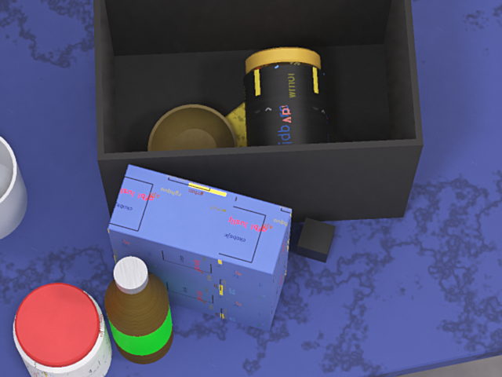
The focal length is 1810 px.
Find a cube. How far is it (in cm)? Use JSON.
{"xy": [315, 239], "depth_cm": 183.6}
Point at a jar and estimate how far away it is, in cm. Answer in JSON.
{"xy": [285, 98], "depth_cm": 179.1}
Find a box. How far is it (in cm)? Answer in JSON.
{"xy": [204, 244], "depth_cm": 164.5}
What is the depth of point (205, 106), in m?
1.849
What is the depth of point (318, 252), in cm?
183.4
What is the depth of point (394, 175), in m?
1.747
